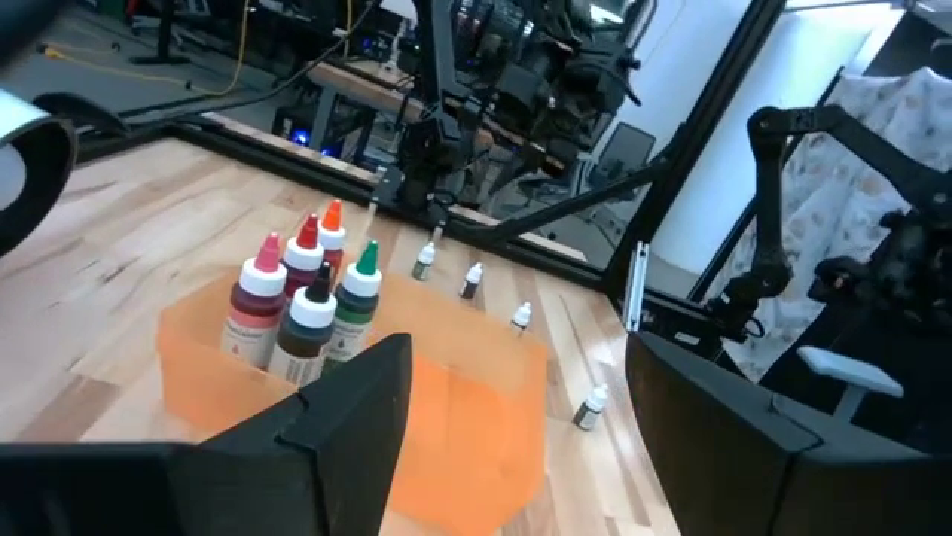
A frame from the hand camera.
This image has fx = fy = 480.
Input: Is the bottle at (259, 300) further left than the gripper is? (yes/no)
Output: yes
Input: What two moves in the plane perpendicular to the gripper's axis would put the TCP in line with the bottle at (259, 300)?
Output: Left by 6.3 inches; down by 2.9 inches.
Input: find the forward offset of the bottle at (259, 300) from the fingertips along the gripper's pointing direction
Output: Roughly 7.9 inches.
